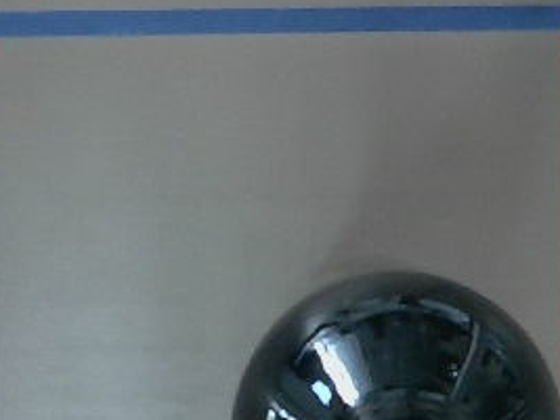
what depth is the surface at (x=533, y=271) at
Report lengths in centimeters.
38.4 cm
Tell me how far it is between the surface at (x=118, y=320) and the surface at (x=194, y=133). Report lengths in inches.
3.1 in
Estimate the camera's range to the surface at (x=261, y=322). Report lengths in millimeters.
387 mm
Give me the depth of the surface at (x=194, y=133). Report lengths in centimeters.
38.5 cm
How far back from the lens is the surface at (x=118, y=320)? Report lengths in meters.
0.388 m
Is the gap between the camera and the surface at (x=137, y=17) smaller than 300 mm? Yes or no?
no
